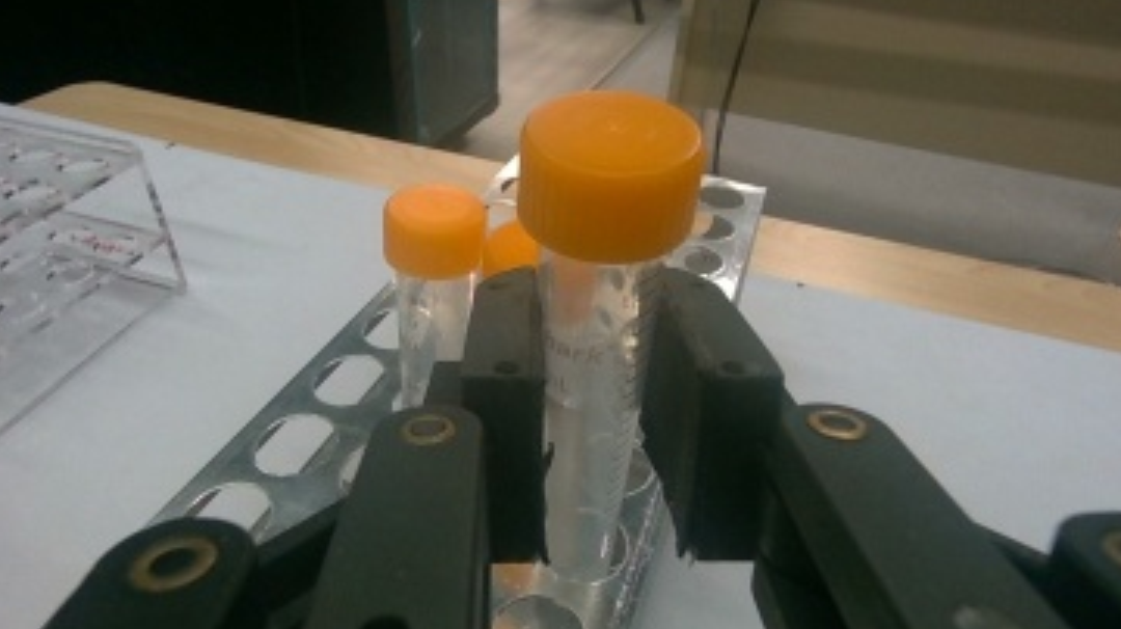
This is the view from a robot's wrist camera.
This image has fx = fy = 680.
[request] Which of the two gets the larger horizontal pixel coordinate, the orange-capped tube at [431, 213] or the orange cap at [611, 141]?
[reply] The orange cap
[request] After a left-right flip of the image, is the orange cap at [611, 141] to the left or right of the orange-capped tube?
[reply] Left
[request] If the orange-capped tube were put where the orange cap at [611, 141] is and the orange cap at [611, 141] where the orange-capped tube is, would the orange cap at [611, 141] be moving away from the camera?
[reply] Yes
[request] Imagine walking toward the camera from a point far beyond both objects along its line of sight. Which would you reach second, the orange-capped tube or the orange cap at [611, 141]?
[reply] The orange cap
